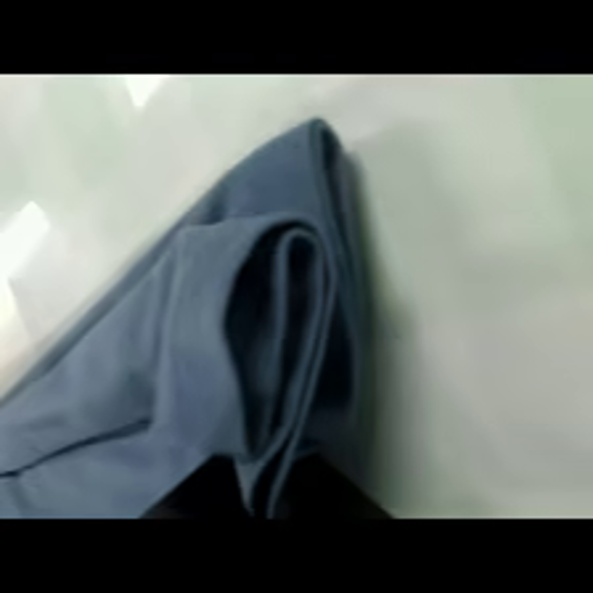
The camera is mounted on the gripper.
Is the spot at pixel 133,162 in excess of 400 mm from the lens? Answer yes or no. No
How far would I have to move to get from the spot at pixel 319,109 to the spot at pixel 570,461 in a straight line in mm? Roughly 89 mm
Which of the two, the spot at pixel 247,138 or the spot at pixel 86,133, is further from the camera? The spot at pixel 86,133
Is the spot at pixel 319,109 nearer to the camera than the spot at pixel 541,276, or the other way round? The spot at pixel 541,276
